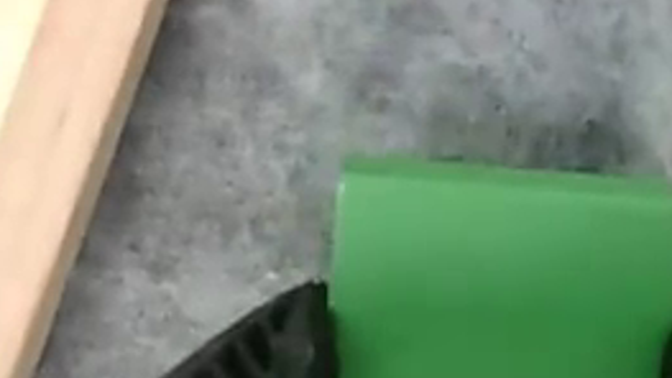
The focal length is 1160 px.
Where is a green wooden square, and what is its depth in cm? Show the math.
Position in the image: (507, 353)
Endpoints: (337, 328), (660, 353)
Size in pixels = sqrt((660 - 337)^2 + (353 - 328)^2) = 324 px
Physical size: about 3.4 cm
Depth = focal length * physical size / size in pixels = 1160 * 3.4 / 324 = 12.2 cm
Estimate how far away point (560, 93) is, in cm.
14.3
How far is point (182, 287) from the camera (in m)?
0.14
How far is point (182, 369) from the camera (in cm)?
11.0
